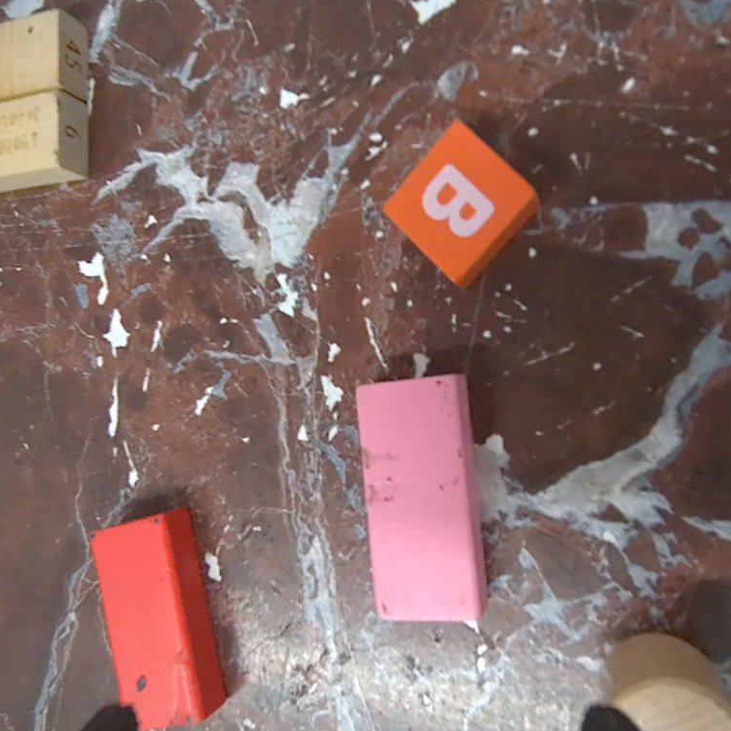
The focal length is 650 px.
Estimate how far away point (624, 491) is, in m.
0.171
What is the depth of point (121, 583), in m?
0.209
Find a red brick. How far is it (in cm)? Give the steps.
Location: (158, 618)
Edge pixels: (107, 631), (210, 612)
Size in pixels = √((210 − 107)² + (631 − 612)²) = 105 px
True size ≈ 3.3 cm
Depth = focal length × true size / size in pixels = 650 × 3.3 / 105 = 20.4 cm
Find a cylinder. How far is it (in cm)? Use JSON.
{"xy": [681, 717], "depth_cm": 13.9}
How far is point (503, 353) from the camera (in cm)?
18.2
